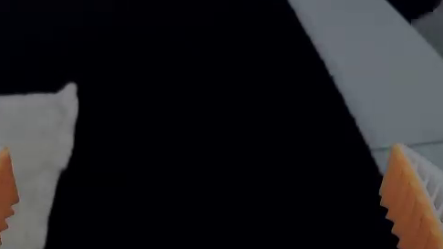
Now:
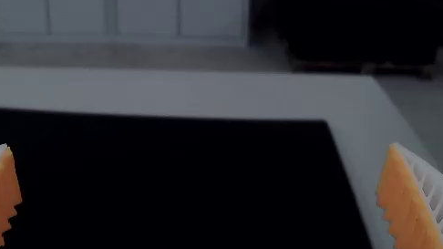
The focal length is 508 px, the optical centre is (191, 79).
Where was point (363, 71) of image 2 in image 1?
out of view
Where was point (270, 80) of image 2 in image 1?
out of view
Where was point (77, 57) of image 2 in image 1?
out of view
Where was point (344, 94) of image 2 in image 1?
out of view
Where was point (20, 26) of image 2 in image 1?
out of view
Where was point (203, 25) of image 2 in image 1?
out of view
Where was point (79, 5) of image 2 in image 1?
out of view
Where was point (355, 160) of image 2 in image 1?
out of view
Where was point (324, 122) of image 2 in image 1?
out of view
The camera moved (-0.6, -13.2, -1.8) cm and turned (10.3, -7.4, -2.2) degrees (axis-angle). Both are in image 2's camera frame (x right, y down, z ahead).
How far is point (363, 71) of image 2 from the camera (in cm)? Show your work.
In image 1: out of view, so can't triangulate
Estimated depth: about 309.8 cm
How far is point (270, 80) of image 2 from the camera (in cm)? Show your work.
In image 1: out of view, so can't triangulate
Estimated depth: about 110.2 cm
